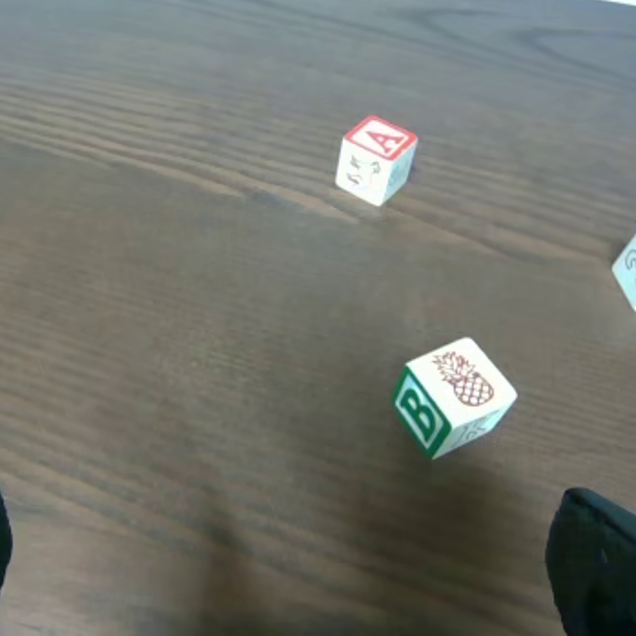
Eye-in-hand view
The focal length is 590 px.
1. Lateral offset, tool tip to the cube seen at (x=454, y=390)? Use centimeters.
6.5 cm to the right
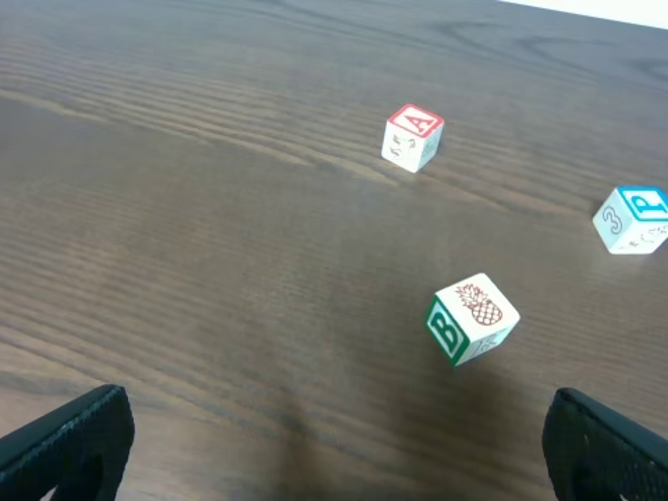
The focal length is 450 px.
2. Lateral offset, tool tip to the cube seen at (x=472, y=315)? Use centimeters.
6.5 cm to the right
